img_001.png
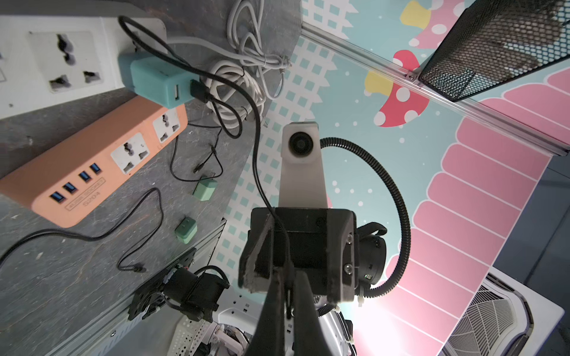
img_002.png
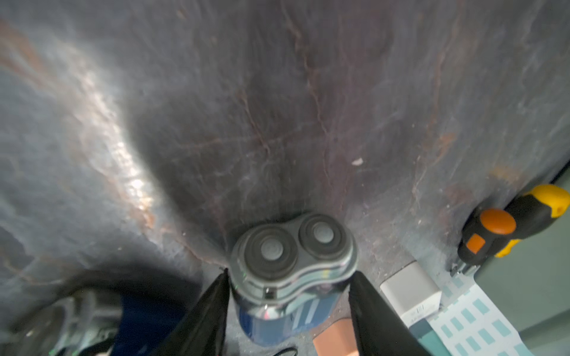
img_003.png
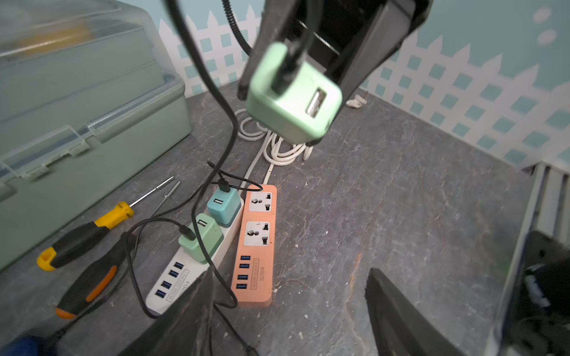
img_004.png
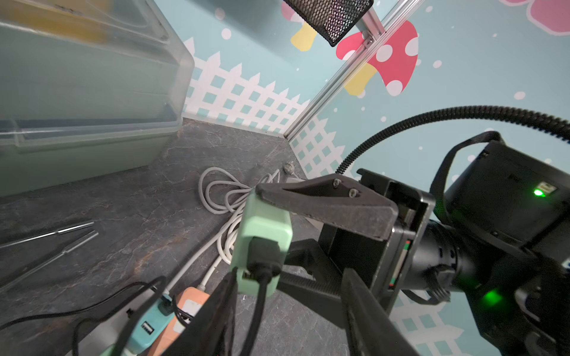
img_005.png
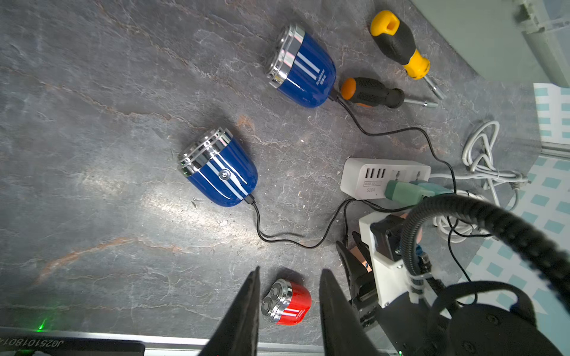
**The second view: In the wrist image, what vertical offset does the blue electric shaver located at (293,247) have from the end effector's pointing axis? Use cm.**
up by 2.8 cm

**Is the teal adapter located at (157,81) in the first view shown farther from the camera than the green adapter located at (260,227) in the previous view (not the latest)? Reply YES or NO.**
YES

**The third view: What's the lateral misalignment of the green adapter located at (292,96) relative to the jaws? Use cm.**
right by 0.2 cm

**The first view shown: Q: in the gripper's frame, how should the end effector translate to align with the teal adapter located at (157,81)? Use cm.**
left by 10.1 cm, then up by 7.8 cm

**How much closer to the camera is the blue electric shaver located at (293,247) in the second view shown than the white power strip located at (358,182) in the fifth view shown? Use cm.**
18.5 cm

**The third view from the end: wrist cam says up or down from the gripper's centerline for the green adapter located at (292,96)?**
up

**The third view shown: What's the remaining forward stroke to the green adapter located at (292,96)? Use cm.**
about 2.8 cm

